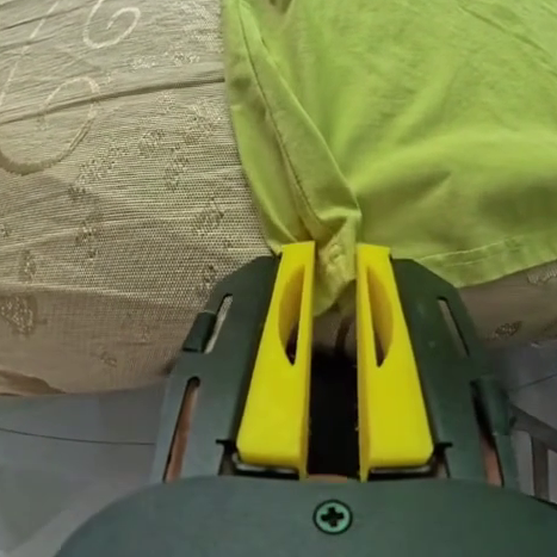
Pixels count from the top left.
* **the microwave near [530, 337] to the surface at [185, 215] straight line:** Not found.
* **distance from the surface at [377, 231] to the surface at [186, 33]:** 26 cm.
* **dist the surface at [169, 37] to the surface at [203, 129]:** 12 cm.
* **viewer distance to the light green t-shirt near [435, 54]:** 26 cm.
